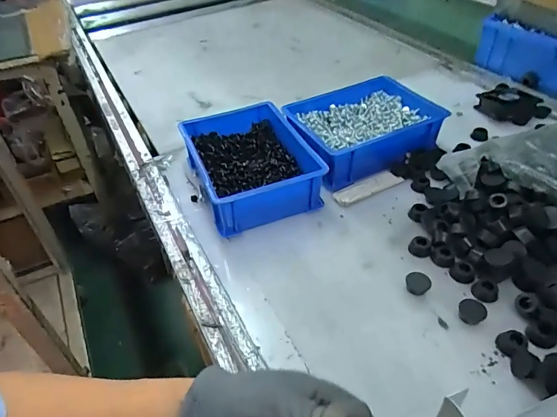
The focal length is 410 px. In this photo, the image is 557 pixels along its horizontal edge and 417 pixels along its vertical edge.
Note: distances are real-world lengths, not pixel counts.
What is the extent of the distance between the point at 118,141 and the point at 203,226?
11.03 inches

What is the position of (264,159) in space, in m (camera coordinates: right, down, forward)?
(-0.021, -0.069, 0.576)

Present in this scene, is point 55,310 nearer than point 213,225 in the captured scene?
No

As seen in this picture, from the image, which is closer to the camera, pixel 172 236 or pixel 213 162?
pixel 172 236

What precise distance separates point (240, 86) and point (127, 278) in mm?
814

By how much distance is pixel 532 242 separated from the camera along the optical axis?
42.7 cm

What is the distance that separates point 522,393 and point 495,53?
650mm

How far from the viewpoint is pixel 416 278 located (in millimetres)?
433

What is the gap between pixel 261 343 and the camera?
0.39 m

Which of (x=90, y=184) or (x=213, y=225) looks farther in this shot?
(x=90, y=184)

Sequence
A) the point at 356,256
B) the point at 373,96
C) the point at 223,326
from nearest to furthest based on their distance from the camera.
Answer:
1. the point at 223,326
2. the point at 356,256
3. the point at 373,96

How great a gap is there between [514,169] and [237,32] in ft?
2.49

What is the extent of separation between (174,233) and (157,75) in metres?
0.66

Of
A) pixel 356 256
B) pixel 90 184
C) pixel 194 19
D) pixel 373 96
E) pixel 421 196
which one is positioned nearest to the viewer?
pixel 356 256

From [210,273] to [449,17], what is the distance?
1.10m

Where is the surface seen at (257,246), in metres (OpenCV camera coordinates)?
(-0.026, 0.047, 0.491)

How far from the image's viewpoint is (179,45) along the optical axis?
3.260 feet

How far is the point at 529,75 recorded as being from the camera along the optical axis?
2.452 ft

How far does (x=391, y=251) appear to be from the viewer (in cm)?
47.6

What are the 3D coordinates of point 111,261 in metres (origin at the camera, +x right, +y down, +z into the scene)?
(-0.600, 0.190, 1.422)

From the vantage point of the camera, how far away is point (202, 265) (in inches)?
18.42

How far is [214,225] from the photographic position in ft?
1.65

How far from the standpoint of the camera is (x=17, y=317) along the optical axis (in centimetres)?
69.8
